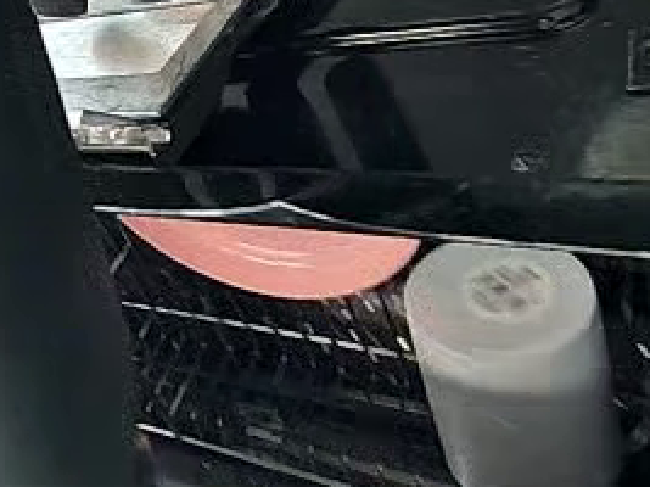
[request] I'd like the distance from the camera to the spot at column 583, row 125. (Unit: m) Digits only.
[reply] 0.140
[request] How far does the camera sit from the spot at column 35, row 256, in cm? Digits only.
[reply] 5.9
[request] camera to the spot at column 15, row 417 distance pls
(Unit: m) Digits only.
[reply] 0.060
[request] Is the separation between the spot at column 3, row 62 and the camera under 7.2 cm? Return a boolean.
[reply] true
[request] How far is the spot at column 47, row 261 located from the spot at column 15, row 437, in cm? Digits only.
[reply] 1.5
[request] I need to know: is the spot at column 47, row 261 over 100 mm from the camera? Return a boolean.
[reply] false
